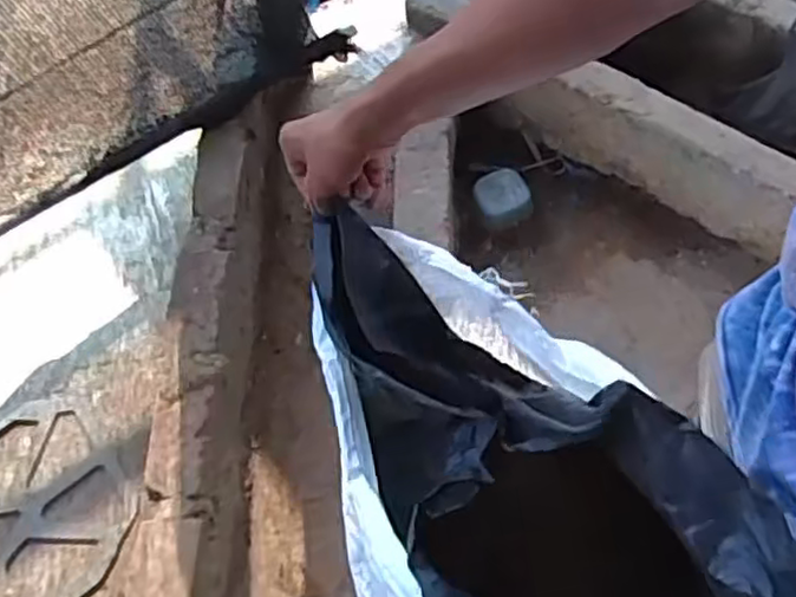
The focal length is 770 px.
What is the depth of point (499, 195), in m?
1.554
